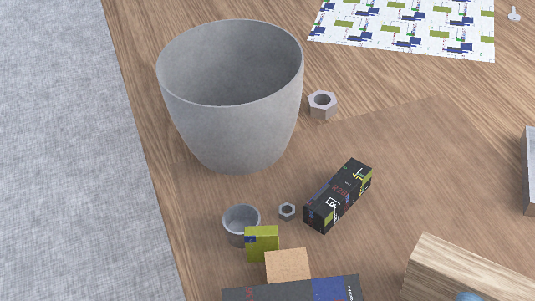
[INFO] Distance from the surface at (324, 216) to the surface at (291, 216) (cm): 5.0 cm
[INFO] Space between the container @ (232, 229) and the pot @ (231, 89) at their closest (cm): 5.8 cm
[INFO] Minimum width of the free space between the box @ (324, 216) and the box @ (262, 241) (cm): 4.8 cm
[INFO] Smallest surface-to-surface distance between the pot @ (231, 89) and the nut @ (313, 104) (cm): 3.4 cm
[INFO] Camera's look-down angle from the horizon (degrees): 46°
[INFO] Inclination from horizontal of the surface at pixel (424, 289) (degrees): 90°
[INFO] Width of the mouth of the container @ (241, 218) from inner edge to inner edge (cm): 3.8 cm
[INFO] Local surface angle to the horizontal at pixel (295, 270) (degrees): 0°
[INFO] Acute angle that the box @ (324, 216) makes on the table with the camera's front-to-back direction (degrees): 44°
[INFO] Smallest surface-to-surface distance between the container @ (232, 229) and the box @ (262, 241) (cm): 0.5 cm
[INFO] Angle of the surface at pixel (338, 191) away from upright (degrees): 90°
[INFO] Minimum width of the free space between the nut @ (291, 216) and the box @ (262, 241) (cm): 4.1 cm
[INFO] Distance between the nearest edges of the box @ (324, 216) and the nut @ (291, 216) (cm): 1.2 cm
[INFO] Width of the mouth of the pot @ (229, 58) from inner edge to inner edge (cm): 17.0 cm
